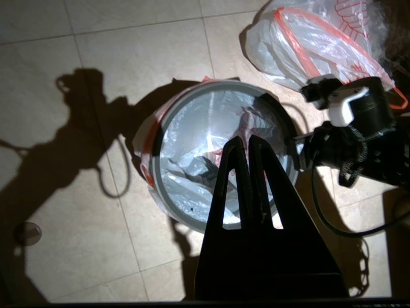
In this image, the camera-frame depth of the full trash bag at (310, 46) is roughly 0.612 meters.
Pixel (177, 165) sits 0.477 meters from the camera.
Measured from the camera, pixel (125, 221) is 0.714 meters away.
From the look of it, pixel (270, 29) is 0.601 meters from the camera.
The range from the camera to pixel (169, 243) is 0.743 meters.
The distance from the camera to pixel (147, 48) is 0.685 meters.
